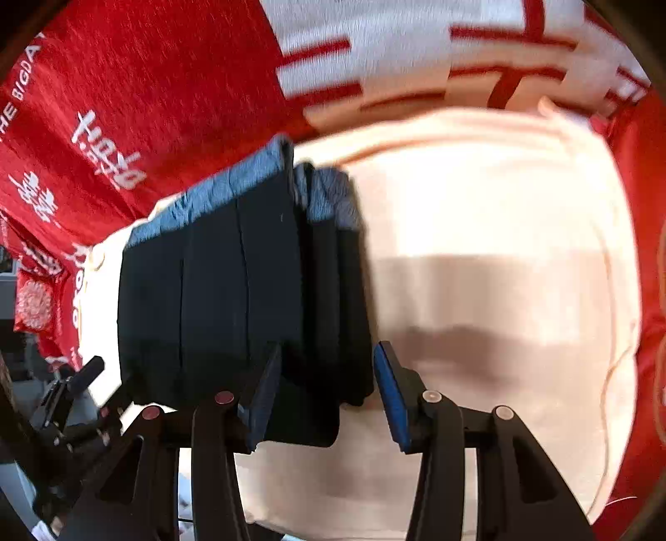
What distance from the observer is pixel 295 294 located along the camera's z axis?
141 millimetres

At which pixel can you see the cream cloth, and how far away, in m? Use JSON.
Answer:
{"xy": [499, 249], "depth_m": 0.143}

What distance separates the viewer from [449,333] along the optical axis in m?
0.152

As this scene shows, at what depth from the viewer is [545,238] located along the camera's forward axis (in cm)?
12.9

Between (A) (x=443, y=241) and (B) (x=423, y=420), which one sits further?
(A) (x=443, y=241)

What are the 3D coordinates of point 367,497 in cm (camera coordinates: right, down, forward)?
(3.2, 17.1, 14.8)

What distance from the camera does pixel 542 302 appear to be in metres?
0.128

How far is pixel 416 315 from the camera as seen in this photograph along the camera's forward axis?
0.530 ft

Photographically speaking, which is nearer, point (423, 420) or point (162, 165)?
point (423, 420)

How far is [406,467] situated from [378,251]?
16.0 cm

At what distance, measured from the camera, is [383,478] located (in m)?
0.148

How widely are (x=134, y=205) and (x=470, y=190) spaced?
39.4 cm

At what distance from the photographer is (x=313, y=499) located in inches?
6.44

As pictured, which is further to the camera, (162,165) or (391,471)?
(162,165)

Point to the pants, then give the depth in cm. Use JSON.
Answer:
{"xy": [216, 291], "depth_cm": 16.1}

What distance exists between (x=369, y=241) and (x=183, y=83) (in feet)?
0.606

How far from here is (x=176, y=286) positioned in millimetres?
182

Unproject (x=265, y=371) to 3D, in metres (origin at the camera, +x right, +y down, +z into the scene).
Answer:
(-0.024, 0.035, 0.094)

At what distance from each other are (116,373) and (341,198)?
483mm
